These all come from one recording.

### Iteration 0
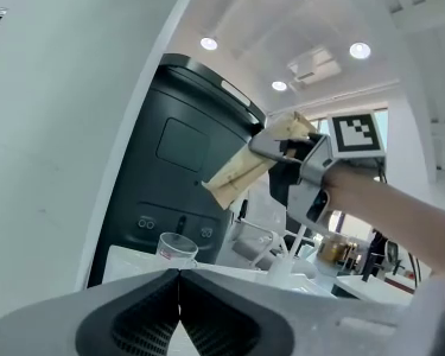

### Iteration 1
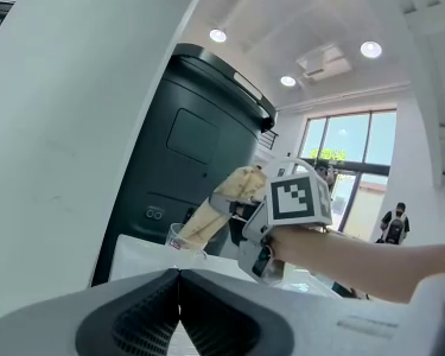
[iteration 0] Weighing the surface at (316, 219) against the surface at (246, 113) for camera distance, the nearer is the surface at (316, 219).
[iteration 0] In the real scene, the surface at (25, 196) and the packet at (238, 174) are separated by 29.0 centimeters, point to point.
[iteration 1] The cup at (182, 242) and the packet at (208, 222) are 6.5 centimeters apart.
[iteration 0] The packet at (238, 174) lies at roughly 29.9 centimeters from the camera.
